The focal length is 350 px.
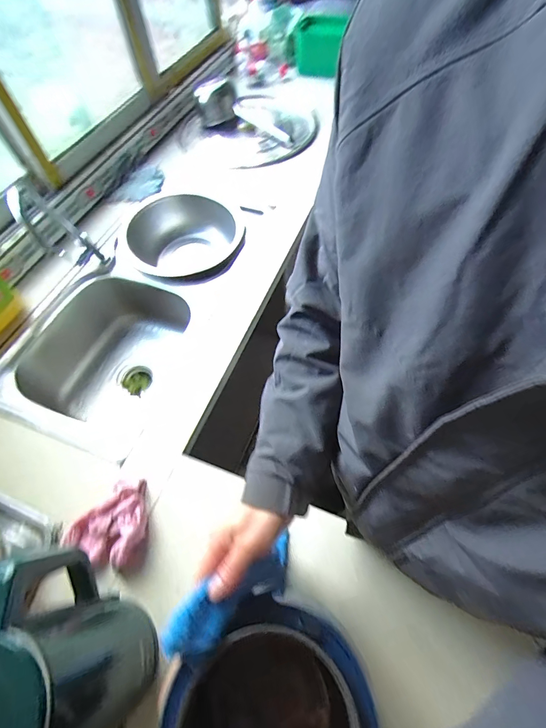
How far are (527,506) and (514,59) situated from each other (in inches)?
8.71

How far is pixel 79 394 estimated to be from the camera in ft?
2.86

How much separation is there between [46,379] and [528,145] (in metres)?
0.95

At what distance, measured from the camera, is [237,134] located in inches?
46.46

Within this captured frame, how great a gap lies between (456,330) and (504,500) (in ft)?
0.37

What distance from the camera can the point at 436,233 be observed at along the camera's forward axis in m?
0.18

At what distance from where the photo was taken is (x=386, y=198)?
0.19m

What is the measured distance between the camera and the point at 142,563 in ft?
1.73

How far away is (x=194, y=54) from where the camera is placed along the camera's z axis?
4.854 feet

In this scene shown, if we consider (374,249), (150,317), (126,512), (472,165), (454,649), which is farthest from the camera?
(150,317)

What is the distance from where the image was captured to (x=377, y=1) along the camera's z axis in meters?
0.18

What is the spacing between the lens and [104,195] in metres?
1.02

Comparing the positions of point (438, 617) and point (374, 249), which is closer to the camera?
point (374, 249)

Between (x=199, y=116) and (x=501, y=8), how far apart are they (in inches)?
56.68

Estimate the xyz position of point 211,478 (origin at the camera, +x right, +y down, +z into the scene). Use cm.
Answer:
(-10.3, 19.3, 58.8)

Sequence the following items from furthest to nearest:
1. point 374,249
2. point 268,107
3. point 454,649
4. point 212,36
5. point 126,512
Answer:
1. point 212,36
2. point 268,107
3. point 126,512
4. point 454,649
5. point 374,249

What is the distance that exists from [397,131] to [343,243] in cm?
6.5

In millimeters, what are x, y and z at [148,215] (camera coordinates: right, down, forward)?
(-346, -413, 970)

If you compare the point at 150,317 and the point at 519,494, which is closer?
the point at 519,494

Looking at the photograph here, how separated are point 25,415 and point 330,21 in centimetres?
224.0

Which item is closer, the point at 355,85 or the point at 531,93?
the point at 531,93

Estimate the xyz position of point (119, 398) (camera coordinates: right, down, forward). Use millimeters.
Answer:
(-407, 91, 923)

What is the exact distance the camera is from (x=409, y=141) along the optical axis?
0.591ft
